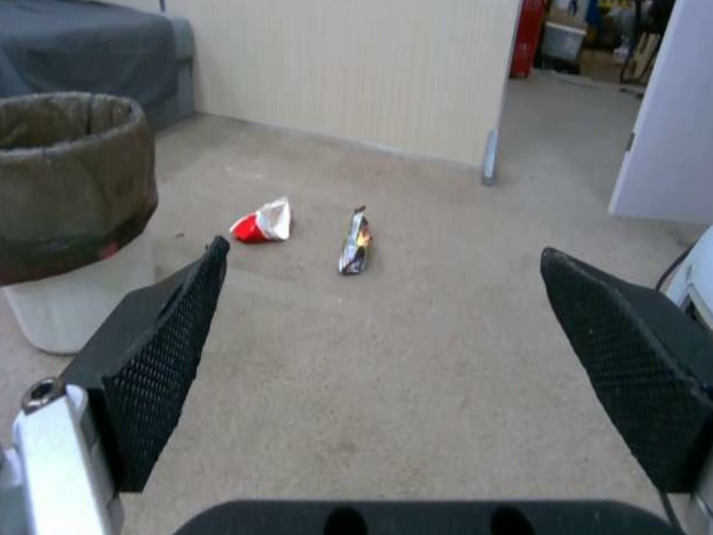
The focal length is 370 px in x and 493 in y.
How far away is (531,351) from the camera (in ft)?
2.24

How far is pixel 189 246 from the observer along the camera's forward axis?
0.85m

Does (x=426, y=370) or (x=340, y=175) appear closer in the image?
(x=426, y=370)

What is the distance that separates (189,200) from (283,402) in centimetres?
64.7

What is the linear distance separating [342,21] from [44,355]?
1.17 m

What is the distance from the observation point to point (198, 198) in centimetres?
103.4

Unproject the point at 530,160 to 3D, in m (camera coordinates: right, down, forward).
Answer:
(0.721, -0.333, 1.535)

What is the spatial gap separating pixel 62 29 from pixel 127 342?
1253 mm

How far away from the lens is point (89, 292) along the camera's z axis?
55.6 centimetres

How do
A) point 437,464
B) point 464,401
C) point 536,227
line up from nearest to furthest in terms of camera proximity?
point 437,464, point 464,401, point 536,227

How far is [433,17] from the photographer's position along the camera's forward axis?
126.9cm

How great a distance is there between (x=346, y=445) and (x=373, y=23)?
116.8cm

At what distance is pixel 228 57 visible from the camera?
4.923ft

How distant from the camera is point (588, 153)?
168.5cm

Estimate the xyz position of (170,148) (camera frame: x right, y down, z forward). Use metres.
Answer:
(-0.645, -0.309, 1.290)

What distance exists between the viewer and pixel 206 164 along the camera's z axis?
1.21 meters

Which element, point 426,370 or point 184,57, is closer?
point 426,370

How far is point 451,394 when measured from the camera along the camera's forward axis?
592mm

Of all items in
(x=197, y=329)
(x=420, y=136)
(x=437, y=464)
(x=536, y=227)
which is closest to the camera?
(x=197, y=329)

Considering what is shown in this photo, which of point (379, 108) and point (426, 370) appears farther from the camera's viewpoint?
point (379, 108)

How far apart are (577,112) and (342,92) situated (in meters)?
1.72

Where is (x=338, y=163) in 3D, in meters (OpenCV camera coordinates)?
(-0.064, -0.276, 1.318)

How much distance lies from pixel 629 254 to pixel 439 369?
723 mm
